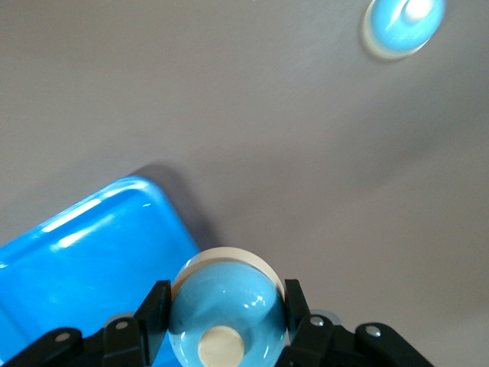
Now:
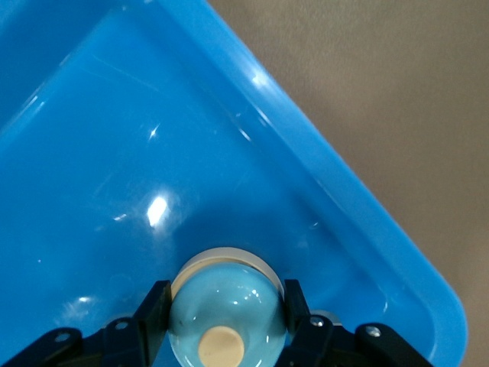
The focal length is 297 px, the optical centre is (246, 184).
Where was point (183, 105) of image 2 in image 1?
[164, 235]
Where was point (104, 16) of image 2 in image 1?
[137, 193]
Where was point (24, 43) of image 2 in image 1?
[103, 205]
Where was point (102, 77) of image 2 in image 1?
[131, 215]
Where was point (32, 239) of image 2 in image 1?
[86, 271]
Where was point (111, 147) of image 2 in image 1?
[130, 243]
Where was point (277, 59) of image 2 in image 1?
[208, 226]
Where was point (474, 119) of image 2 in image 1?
[285, 268]
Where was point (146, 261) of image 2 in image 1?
[136, 291]
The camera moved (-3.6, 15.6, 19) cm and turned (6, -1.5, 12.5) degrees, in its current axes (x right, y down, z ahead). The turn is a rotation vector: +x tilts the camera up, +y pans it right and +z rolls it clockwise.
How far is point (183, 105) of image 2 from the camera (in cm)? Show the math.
Same point in image 1: (164, 235)
Lens distortion: small
With the camera's turn undone = (164, 235) rotated by (-6, 1.5, -12.5) degrees = (187, 283)
Parallax in y = 283 - 105 = 178 px
Pixels from centre = 283 - 184 = 99 px
Depth = (focal length · move down - pixels from centre · move ahead) / parallax = (297 · 15.6 - 99 · 19) / 178 = (4633.2 - 1881) / 178 = 2752.2 / 178 = 15.5 cm
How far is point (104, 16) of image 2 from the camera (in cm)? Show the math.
Same point in image 1: (137, 193)
Lens distortion: small
With the camera's turn undone = (137, 193) rotated by (-6, 1.5, -12.5) degrees = (152, 247)
Parallax in y = 247 - 16 = 231 px
Pixels from centre = 247 - 184 = 63 px
Depth = (focal length · move down - pixels from centre · move ahead) / parallax = (297 · 15.6 - 63 · 19) / 231 = (4633.2 - 1197) / 231 = 3436.2 / 231 = 14.9 cm
